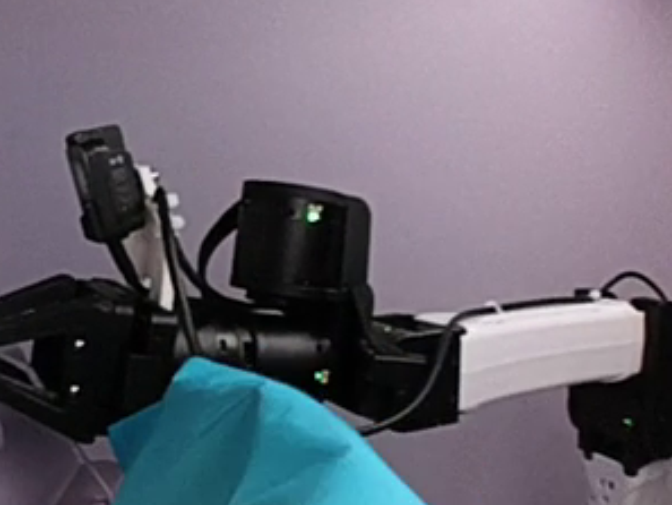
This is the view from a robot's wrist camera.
Camera distance of the spot at (485, 336)?
a) 460 mm
b) 215 mm
c) 100 mm
d) 986 mm
Answer:
a
Camera distance of the spot at (188, 322)?
a) 200 mm
b) 348 mm
Answer:
b
Distance of the spot at (401, 297) from the lens?
a) 819 mm
b) 444 mm
c) 130 mm
d) 241 mm
Answer:
a
From this vantage point, how far off is the spot at (245, 365)?
a) 574 mm
b) 377 mm
Answer:
b
